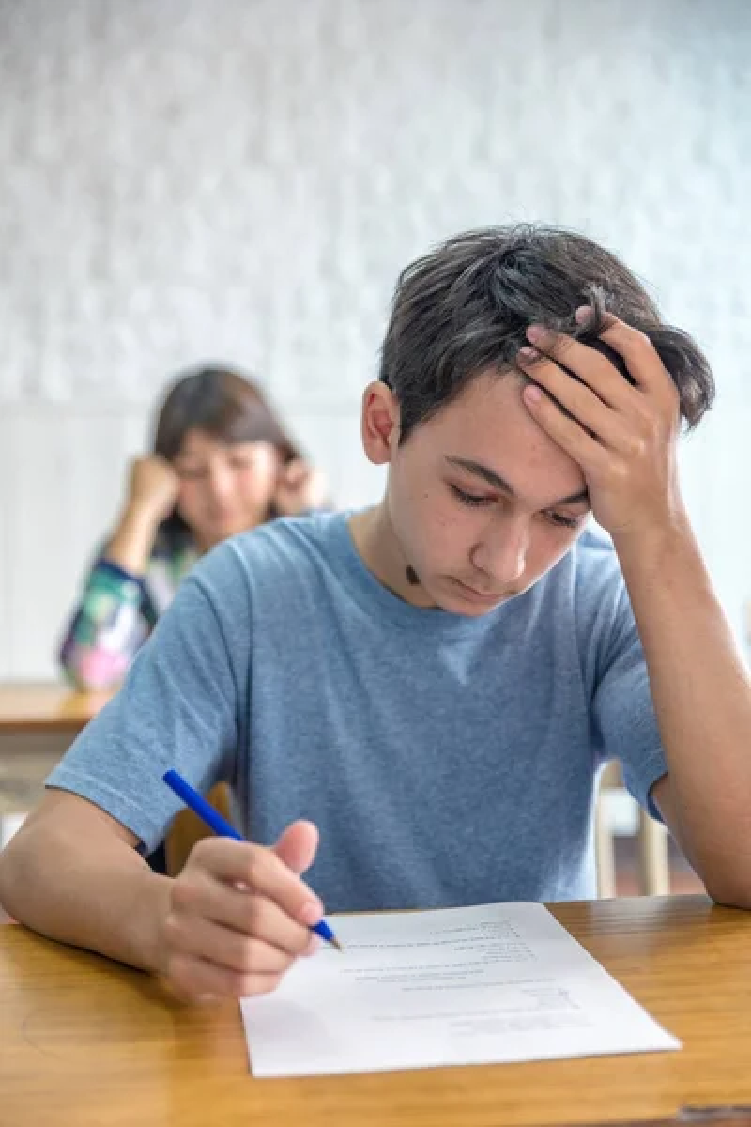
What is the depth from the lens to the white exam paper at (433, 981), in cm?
86.6
